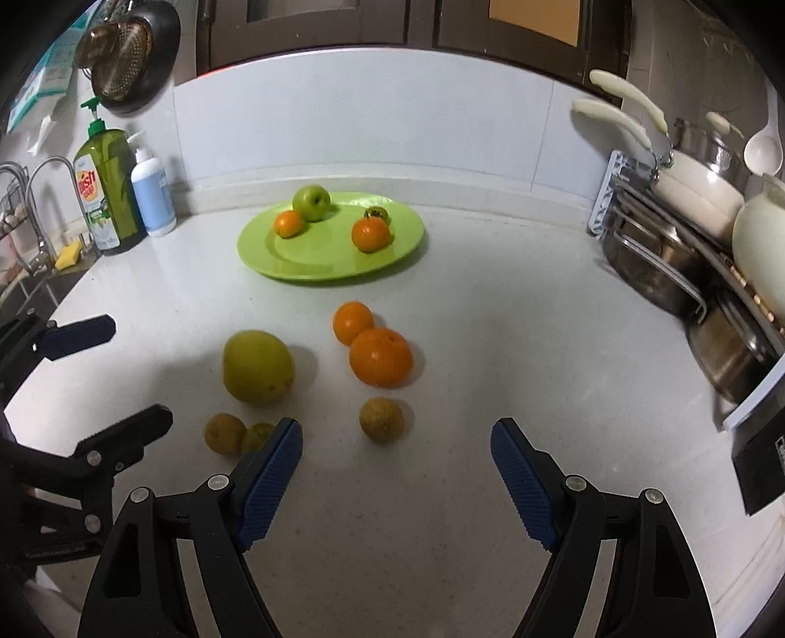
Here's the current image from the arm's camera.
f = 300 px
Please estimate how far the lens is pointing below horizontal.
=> 43°.
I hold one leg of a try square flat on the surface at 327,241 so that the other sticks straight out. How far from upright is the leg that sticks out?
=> 1°.
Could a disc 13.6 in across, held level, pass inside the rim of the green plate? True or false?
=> False.
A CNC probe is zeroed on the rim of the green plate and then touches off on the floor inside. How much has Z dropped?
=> 0.6 in.
